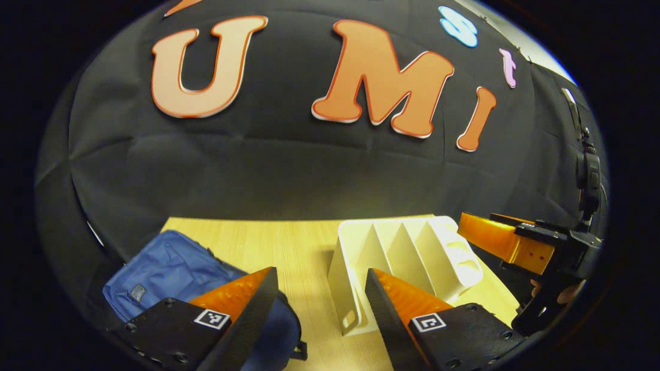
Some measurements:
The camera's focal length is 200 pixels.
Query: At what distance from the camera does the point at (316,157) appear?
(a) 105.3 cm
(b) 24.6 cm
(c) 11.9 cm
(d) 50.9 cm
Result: (d)
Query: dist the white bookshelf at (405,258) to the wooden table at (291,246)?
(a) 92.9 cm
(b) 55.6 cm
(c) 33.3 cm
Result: (c)
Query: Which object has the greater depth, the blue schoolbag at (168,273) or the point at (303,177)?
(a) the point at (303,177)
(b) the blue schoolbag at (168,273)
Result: (a)
